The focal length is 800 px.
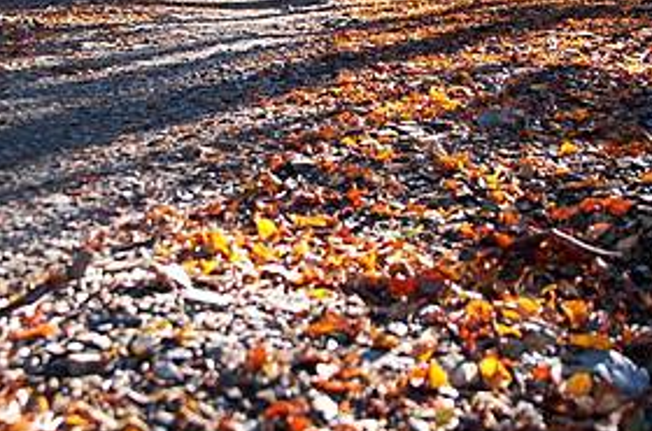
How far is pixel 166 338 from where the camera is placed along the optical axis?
2311 mm

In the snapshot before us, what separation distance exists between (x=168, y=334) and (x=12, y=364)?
1.38 feet

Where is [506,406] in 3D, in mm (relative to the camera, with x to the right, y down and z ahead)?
(470, 492, 2133)

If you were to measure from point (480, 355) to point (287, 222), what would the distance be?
117 centimetres

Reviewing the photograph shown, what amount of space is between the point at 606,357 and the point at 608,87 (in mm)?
3016

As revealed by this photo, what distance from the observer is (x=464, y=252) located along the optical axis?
3.02 m

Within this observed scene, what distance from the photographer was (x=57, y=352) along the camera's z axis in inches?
88.3

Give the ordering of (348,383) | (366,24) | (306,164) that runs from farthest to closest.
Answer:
1. (366,24)
2. (306,164)
3. (348,383)

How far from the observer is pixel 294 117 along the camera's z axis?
15.4ft

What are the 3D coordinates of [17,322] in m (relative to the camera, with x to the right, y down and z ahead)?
(-0.91, 0.31, 2.39)

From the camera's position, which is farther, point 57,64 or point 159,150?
point 57,64

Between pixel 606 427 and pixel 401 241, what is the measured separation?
123 cm

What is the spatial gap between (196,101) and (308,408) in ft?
11.0

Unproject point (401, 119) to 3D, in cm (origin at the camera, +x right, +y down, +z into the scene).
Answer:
(43, -55, 454)

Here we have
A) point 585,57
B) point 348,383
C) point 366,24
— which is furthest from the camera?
point 366,24

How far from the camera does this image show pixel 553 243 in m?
3.00

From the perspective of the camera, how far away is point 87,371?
7.13 feet

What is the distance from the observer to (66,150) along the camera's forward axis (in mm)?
3944

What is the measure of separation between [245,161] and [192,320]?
1637mm

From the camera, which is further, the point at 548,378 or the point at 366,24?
the point at 366,24

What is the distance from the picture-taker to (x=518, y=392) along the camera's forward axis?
219 centimetres

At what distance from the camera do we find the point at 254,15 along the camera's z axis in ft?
31.6

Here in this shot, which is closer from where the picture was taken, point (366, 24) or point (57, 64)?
point (57, 64)
